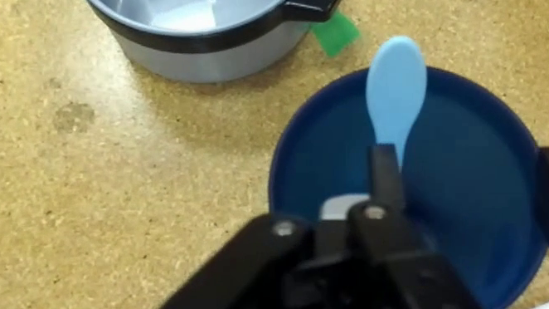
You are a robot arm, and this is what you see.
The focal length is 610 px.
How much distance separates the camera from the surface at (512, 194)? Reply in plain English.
The estimated depth of the surface at (512, 194) from the camera is 0.181 m.
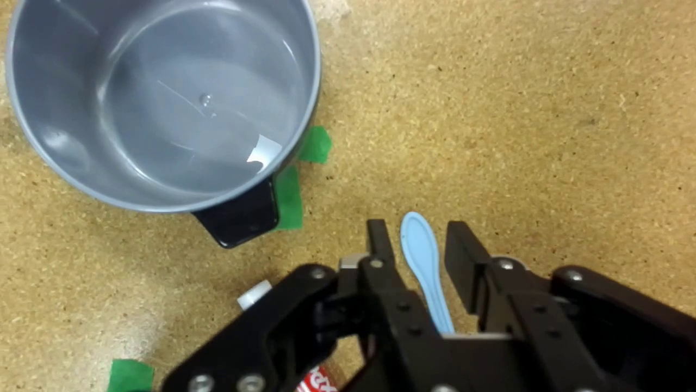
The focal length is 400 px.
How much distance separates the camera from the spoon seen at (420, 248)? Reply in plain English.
The estimated depth of the spoon seen at (420, 248) from the camera is 0.232 m.
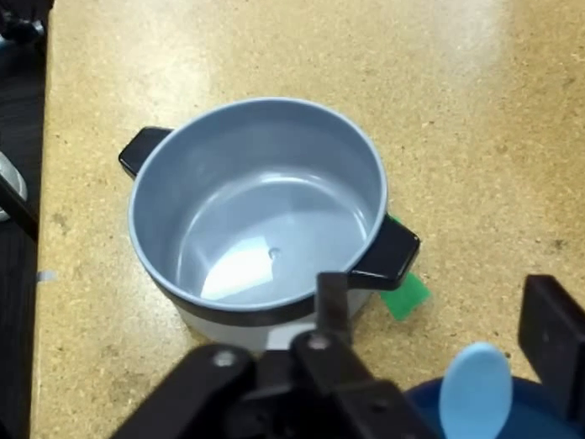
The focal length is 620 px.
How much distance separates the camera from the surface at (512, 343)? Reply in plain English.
The estimated depth of the surface at (512, 343) from the camera is 0.296 m.
